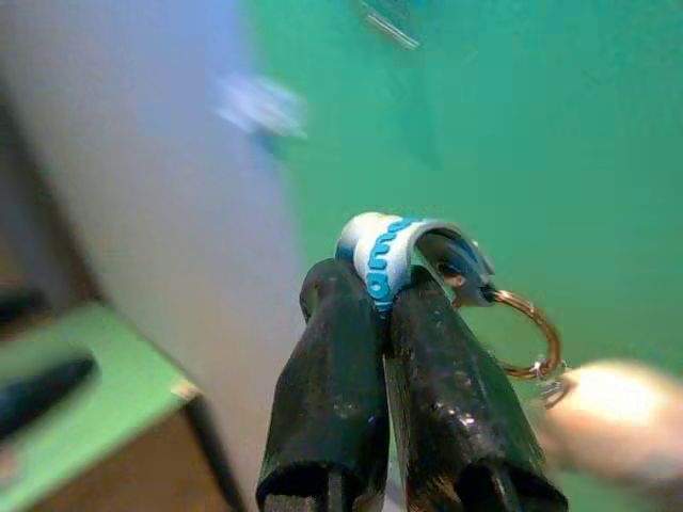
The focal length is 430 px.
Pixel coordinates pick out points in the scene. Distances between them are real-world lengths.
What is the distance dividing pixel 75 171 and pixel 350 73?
2.640 feet

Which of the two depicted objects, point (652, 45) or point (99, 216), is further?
point (99, 216)

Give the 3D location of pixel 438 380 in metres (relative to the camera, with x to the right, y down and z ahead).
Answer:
(0.014, 0.019, 0.062)

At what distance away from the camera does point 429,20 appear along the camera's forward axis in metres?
0.19

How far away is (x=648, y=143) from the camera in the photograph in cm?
15.2

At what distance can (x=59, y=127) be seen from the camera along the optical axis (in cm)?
82.4

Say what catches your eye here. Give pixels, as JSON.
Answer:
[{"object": "copper-coloured key ring", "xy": [524, 336]}]

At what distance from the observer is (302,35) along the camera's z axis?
25.0 cm

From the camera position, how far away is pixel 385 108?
0.733 feet

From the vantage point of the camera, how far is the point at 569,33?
155 mm

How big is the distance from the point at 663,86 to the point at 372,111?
0.415 feet

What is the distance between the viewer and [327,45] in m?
0.24

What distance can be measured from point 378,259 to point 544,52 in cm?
12.9

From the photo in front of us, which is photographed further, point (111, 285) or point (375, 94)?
point (111, 285)

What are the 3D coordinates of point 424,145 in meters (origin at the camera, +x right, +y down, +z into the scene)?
(0.041, -0.052, 0.216)

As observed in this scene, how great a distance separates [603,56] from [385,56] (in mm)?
96

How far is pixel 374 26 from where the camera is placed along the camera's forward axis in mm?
208

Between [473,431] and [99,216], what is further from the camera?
[99,216]
